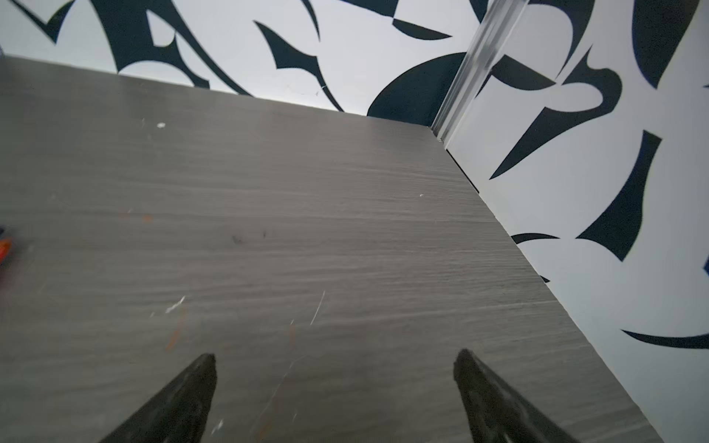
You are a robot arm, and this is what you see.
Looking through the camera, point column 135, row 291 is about 16.0 cm away.
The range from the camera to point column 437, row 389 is 16.3 cm.
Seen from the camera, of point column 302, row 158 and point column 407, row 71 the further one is point column 407, row 71.
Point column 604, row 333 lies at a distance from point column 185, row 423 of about 37.3 cm.
